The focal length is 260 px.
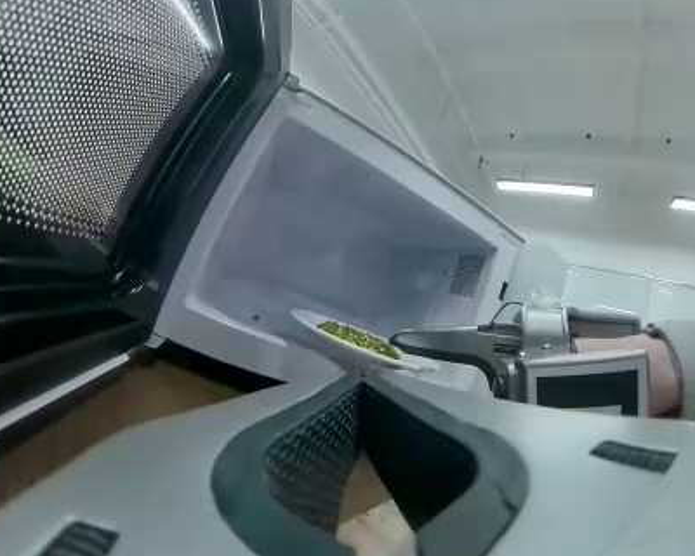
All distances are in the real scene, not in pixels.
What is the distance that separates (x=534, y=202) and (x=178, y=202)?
4878 millimetres

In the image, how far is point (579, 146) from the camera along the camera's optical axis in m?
2.45

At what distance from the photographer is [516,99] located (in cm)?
236.9

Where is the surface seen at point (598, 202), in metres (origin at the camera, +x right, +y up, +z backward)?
(3.897, 1.045, -2.936)

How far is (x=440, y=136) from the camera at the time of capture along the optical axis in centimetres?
305.1

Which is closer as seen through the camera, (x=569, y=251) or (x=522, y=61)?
(x=522, y=61)

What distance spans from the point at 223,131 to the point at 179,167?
3.8cm

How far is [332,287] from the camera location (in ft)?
1.67

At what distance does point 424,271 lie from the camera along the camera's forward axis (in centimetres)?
40.5

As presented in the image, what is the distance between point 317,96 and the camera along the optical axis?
199 mm

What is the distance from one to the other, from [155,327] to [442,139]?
12.332 feet

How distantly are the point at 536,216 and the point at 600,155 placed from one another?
1452mm

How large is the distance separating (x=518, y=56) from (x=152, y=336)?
3.51 meters

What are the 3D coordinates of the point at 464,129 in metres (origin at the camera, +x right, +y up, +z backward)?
(1.590, 1.995, -2.984)

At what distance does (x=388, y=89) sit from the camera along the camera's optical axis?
2.26 m

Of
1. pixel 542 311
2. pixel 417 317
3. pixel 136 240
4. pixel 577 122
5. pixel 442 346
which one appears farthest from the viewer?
pixel 577 122

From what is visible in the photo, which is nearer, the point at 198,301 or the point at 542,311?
the point at 542,311

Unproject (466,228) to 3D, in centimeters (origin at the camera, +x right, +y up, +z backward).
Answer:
(13.4, 5.4, -27.2)

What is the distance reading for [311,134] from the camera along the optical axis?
211 millimetres

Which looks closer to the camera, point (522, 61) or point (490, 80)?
point (522, 61)

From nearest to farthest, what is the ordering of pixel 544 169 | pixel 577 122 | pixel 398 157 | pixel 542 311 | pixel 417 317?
pixel 542 311
pixel 398 157
pixel 417 317
pixel 577 122
pixel 544 169

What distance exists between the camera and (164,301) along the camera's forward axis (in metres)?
0.18

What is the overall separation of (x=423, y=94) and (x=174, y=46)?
11.502 ft
